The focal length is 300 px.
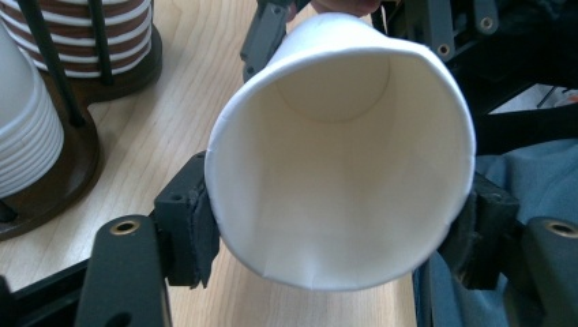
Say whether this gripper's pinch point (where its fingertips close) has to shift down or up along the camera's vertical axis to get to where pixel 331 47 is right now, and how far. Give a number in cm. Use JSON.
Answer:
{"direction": "up", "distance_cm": 2.9}

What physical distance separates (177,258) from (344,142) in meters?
0.082

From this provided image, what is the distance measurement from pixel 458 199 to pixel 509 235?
1.3cm

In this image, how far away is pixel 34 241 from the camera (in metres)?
0.157

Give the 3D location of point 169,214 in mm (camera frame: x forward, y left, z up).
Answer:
(69, 28, -12)

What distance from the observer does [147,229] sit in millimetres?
66

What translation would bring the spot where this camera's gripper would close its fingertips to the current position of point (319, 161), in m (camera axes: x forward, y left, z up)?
(0.008, -0.002, 0.007)

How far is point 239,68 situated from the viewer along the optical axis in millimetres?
272

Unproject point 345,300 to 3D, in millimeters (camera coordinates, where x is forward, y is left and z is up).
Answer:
(202, -40, -95)

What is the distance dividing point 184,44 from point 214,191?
23.1 centimetres

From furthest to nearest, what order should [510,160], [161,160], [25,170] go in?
1. [510,160]
2. [161,160]
3. [25,170]

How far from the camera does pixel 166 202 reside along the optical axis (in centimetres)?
6.8

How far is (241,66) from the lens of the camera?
10.83 inches

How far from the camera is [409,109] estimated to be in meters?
0.092

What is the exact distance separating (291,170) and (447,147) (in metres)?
0.055

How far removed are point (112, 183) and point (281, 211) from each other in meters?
0.139

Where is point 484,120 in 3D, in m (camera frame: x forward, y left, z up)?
(0.318, -0.214, 0.046)

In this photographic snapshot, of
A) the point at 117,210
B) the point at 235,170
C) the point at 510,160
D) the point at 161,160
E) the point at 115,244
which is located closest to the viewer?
the point at 115,244

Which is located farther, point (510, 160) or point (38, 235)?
point (510, 160)

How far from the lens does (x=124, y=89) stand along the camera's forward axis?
211mm

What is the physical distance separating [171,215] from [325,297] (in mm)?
160

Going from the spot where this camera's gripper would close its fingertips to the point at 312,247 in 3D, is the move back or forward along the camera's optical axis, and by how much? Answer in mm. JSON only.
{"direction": "back", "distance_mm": 20}

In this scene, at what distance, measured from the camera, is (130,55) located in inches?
7.89

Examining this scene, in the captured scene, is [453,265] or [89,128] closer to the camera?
[453,265]

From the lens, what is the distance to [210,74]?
0.257m

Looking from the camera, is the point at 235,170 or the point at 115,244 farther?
the point at 235,170

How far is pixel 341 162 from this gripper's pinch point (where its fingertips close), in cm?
1.5
